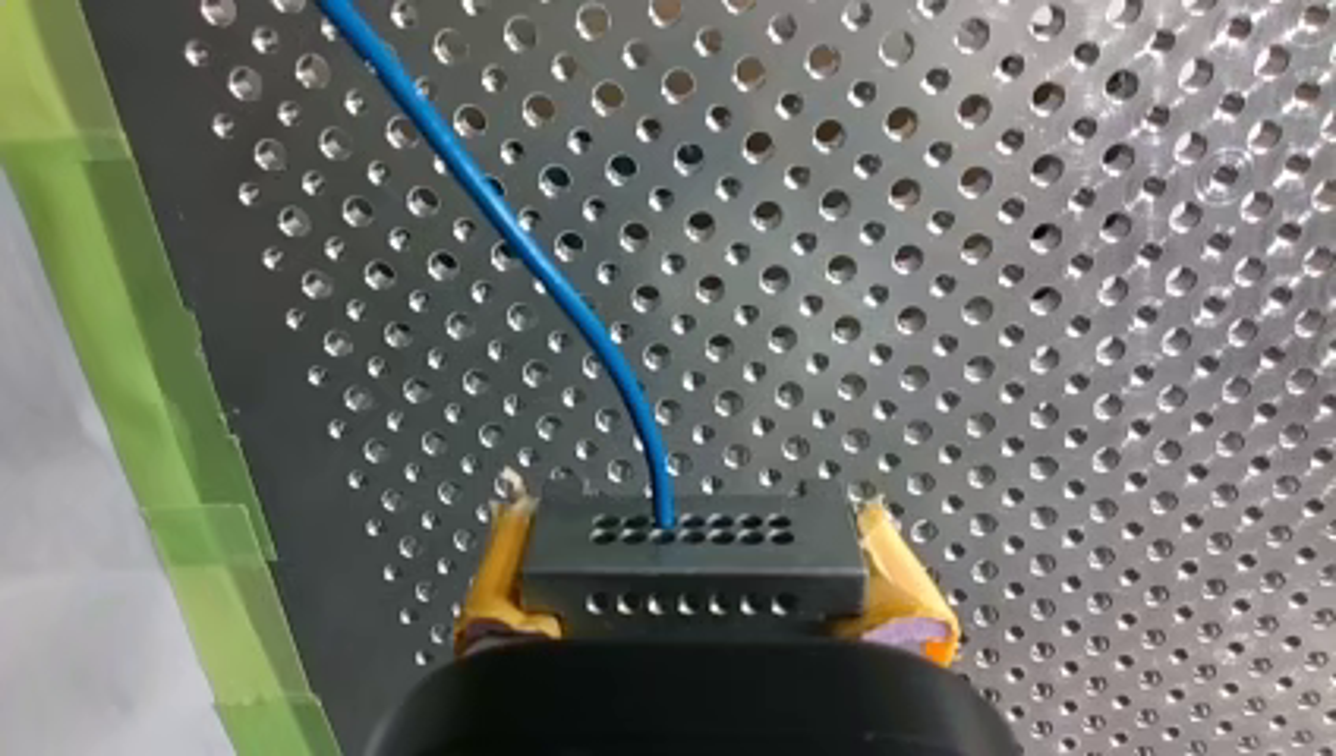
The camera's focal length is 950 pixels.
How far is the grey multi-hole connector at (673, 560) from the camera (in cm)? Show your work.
True span ≈ 4.0 cm
Opposite edges: (524, 560), (861, 560)
Span in pixels = 861 - 524 = 337 px
Distance = focal length * true span / span in pixels = 950 * 4.0 / 337 = 11.3 cm
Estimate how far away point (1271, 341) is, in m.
0.296
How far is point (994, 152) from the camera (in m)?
0.272
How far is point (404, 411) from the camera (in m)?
0.314
